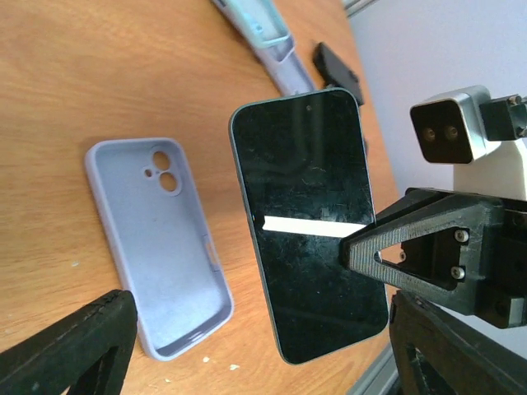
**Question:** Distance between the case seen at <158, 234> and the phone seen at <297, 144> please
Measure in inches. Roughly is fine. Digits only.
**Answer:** 5

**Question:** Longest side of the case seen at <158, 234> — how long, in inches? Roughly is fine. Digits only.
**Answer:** 6

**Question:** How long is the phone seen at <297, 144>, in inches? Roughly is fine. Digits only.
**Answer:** 6

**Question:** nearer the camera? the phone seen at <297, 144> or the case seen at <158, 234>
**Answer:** phone

